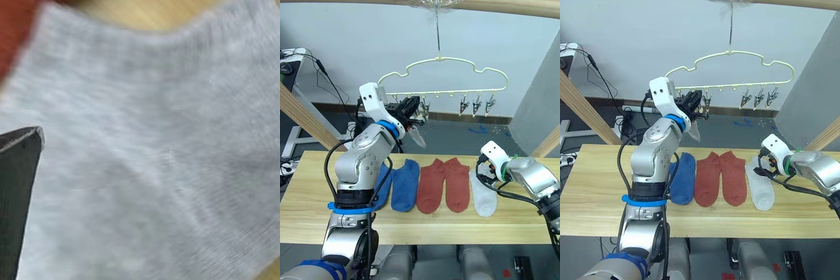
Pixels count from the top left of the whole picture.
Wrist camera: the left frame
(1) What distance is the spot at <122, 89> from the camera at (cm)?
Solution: The spot at <122, 89> sits about 14.6 cm away.
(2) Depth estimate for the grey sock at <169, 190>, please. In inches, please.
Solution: The depth is 5.7 in.
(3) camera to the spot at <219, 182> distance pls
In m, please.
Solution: The spot at <219, 182> sits about 0.145 m away.
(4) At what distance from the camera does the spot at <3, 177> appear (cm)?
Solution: The depth is 8.5 cm.
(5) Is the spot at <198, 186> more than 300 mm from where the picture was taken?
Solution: nope
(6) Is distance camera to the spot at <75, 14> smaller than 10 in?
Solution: yep
